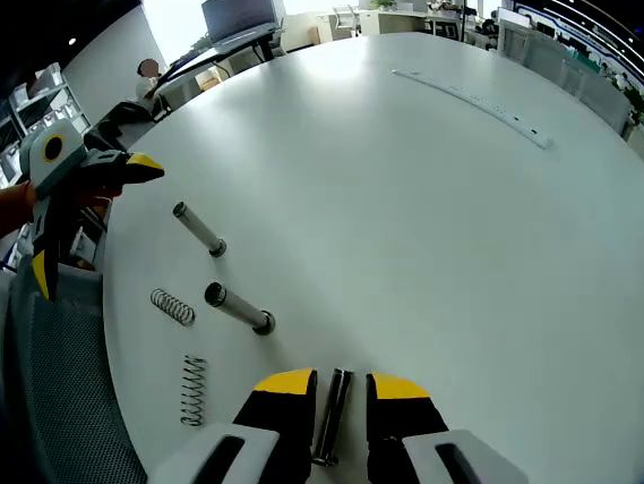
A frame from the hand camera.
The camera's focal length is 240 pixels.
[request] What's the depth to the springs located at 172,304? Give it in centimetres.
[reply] 17.2cm
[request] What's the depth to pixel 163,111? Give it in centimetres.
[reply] 213.0cm
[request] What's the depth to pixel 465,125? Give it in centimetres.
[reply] 23.2cm
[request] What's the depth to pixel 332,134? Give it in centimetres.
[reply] 25.4cm
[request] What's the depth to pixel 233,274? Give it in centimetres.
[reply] 17.7cm
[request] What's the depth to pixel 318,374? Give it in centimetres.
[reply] 12.7cm
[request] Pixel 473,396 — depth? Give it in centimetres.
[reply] 9.9cm
